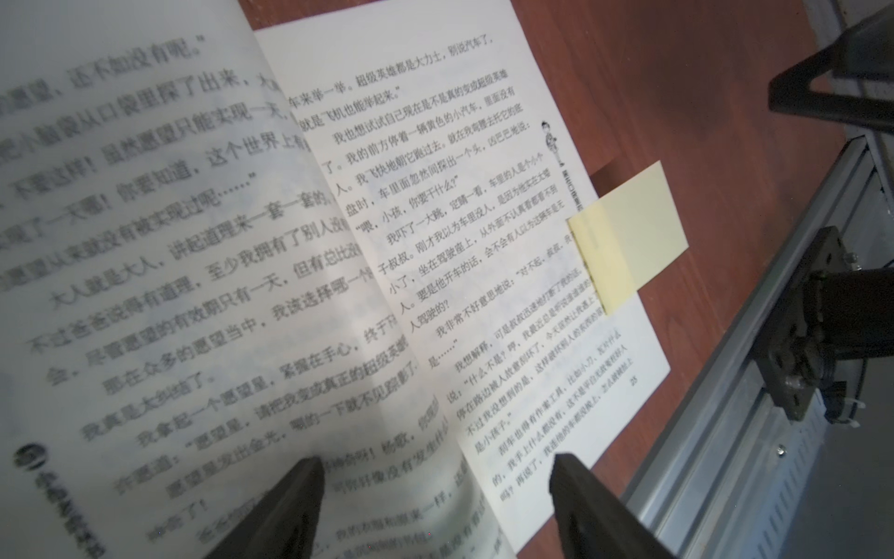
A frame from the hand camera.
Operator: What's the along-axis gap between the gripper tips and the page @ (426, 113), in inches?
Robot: approx. 3.5 in
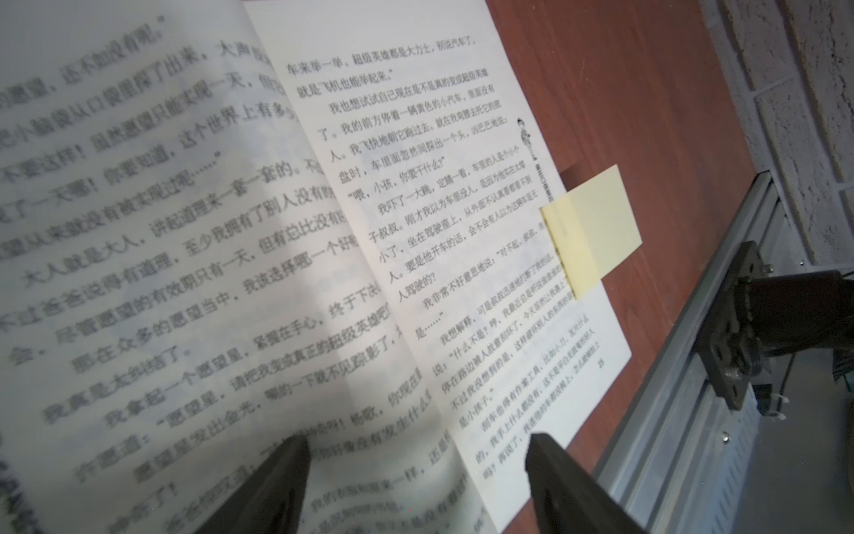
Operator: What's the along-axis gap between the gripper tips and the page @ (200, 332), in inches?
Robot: approx. 0.4 in
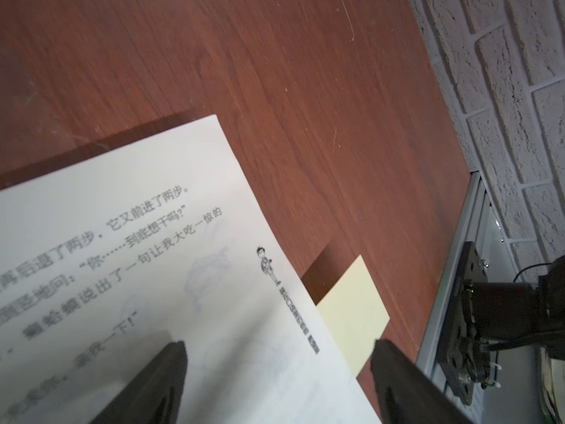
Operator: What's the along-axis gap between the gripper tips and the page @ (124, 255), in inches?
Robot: approx. 0.6 in
